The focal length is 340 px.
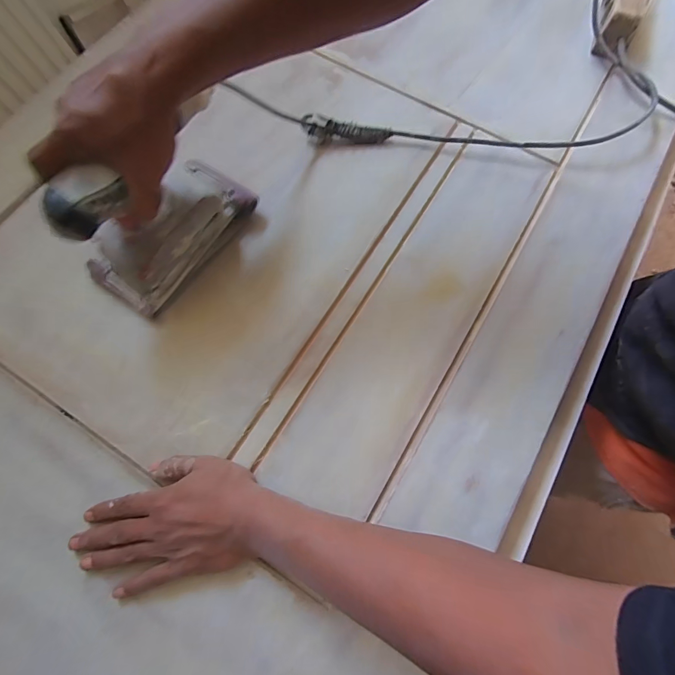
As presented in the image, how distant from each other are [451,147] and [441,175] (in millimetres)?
46

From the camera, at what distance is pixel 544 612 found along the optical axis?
0.193 meters

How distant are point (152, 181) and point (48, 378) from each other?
0.855ft

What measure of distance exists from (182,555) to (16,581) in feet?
0.542

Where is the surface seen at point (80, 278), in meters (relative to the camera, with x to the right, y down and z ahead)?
(-0.306, -0.070, 0.409)

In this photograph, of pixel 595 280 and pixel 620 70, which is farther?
pixel 620 70

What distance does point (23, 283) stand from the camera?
0.412 metres

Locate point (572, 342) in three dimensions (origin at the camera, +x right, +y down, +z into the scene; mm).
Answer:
(271, 5, 396)

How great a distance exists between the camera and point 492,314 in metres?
0.408

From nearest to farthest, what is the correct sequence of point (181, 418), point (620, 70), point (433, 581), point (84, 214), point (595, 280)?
point (433, 581), point (84, 214), point (181, 418), point (595, 280), point (620, 70)

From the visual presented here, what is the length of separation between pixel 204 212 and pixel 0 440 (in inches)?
12.76

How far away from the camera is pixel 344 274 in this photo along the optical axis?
0.427 meters

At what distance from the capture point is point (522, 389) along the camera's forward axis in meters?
0.384

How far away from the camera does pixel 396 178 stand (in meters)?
0.466

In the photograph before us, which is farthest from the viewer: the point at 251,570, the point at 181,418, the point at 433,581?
the point at 181,418

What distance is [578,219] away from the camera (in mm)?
442

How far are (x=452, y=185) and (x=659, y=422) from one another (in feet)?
1.159

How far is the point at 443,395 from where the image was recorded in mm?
383

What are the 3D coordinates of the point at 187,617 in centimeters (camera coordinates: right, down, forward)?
(-13.7, 25.6, 31.4)

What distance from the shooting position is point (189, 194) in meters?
0.379

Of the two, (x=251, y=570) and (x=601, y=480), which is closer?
(x=251, y=570)

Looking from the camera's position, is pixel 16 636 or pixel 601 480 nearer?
pixel 16 636

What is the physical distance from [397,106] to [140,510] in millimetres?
600
